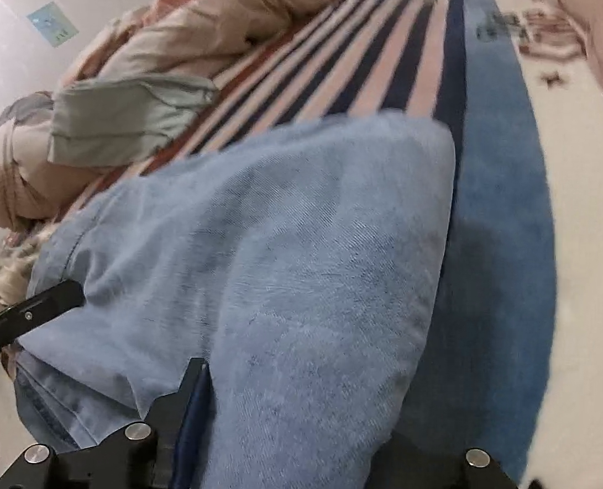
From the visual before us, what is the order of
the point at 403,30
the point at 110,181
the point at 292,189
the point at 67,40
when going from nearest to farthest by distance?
the point at 292,189, the point at 403,30, the point at 110,181, the point at 67,40

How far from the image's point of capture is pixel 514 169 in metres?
0.205

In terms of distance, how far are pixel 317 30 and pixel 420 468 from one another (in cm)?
83.0

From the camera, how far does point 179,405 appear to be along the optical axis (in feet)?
0.265

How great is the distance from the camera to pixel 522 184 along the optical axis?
195 millimetres

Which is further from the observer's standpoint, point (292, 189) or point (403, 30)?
point (403, 30)

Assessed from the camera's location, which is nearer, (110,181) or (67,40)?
(110,181)

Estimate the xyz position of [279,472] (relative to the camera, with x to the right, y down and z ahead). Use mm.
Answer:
(-4, 52, 66)

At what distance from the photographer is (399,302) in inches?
3.64

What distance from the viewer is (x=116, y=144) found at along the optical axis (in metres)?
0.574

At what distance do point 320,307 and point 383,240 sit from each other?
1.11 inches

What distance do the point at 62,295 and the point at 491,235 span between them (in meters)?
0.262

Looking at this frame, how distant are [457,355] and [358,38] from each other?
1.883 feet

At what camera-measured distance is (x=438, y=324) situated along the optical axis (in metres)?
0.163

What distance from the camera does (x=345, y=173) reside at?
4.84 inches

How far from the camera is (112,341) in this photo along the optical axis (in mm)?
143

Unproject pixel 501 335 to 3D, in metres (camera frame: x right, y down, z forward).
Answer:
(0.100, 0.041, 0.143)

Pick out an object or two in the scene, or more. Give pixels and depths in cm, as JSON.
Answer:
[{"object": "pants", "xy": [261, 249], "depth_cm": 11.6}]
